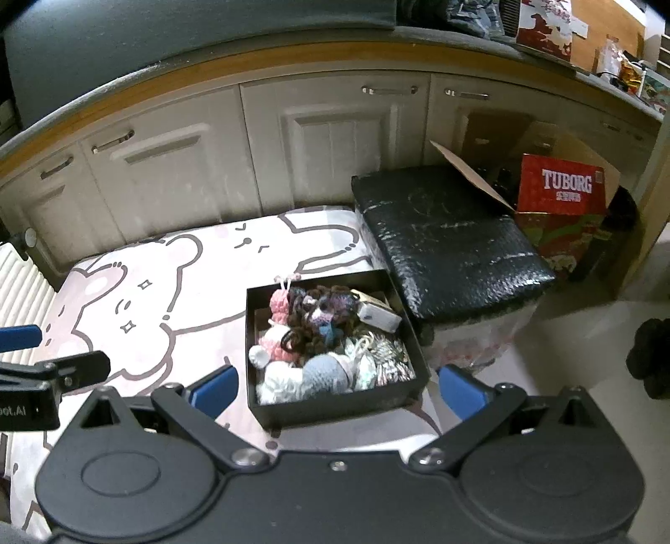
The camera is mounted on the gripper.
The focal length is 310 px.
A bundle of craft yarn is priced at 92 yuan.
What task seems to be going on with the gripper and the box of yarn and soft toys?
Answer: Handling or sorting the box's contents
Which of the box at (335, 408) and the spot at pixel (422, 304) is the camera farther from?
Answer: The spot at pixel (422, 304).
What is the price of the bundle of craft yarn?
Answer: 92 yuan
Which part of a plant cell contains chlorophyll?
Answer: The chloroplast
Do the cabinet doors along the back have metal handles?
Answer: Yes, they do
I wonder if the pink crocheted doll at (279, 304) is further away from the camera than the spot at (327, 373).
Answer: Yes.
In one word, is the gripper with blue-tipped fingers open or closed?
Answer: Open
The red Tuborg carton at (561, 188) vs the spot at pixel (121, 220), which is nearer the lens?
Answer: The red Tuborg carton at (561, 188).
